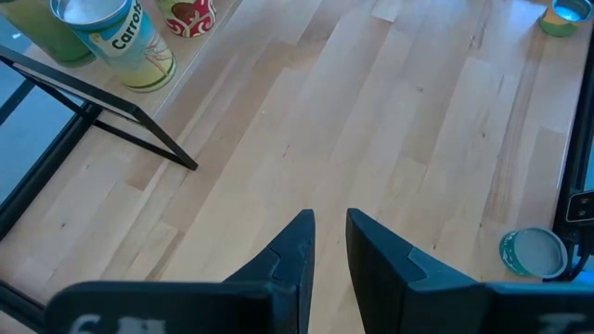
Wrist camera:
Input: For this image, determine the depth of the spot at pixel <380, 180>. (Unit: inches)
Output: 17.8 inches.
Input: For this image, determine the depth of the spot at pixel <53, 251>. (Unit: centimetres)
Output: 42.6 centimetres.
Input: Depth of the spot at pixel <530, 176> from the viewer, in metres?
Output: 0.449 metres.
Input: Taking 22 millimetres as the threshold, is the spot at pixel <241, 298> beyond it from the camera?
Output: Yep.
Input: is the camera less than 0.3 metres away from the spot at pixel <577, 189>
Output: Nope.
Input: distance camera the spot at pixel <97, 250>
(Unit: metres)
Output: 0.426 metres.
